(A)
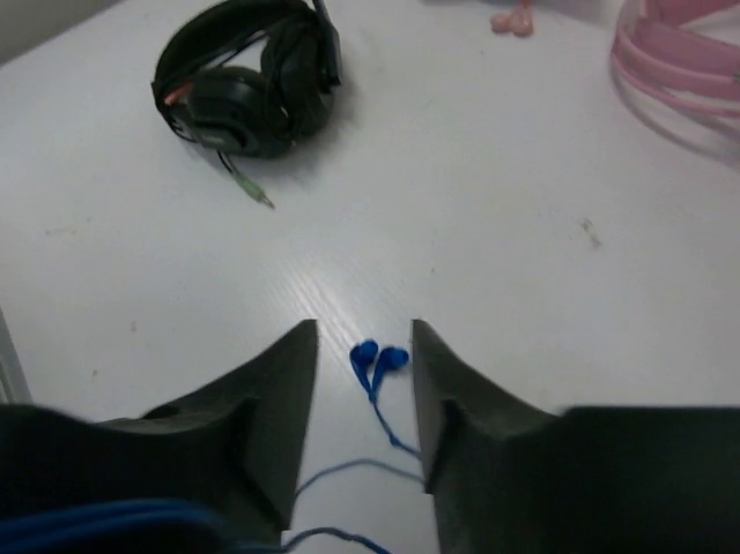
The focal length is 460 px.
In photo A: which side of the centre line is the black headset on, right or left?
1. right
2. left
2.
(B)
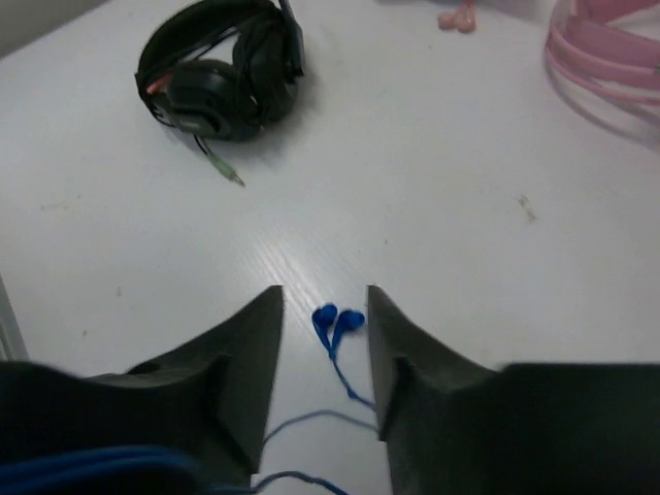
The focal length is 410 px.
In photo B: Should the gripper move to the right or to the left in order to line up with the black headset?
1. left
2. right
1.
